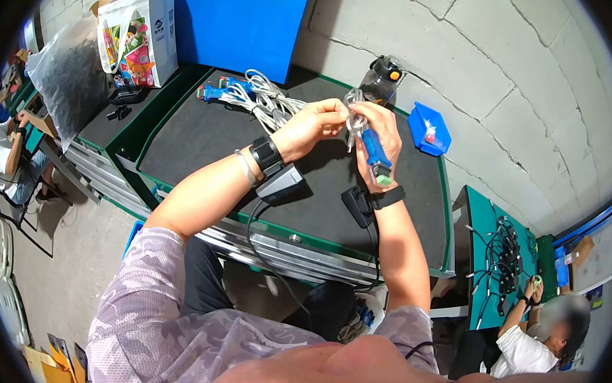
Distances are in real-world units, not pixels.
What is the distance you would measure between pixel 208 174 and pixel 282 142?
0.114 metres

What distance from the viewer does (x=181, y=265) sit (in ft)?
0.782

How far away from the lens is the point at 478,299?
51.8cm

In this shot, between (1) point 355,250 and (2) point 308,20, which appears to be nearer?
(1) point 355,250

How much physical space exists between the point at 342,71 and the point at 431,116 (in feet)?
1.000

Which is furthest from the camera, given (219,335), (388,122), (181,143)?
(181,143)

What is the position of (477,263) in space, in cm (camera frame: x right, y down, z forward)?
(63.2, 26.4, 58.1)

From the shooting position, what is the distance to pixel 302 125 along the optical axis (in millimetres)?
297

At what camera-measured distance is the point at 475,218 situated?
677 mm

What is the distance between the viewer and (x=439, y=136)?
1.761 feet

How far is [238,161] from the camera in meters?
0.297

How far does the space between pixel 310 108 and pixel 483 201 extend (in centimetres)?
92.2

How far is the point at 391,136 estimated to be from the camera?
285 millimetres

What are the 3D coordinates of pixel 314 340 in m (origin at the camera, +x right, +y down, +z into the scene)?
(0.013, 0.245, 0.297)

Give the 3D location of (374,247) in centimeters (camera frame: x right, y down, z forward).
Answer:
(12.3, 10.0, 36.8)

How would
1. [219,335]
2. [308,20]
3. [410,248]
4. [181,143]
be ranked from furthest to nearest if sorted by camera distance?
[308,20]
[181,143]
[410,248]
[219,335]

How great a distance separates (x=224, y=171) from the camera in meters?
0.288

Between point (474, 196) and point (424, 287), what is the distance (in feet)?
2.233

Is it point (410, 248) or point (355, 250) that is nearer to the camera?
point (410, 248)

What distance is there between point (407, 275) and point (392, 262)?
0.122 ft

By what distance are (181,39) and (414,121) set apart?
702mm

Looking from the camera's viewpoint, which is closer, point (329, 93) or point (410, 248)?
point (410, 248)

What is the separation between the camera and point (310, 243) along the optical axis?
378 mm
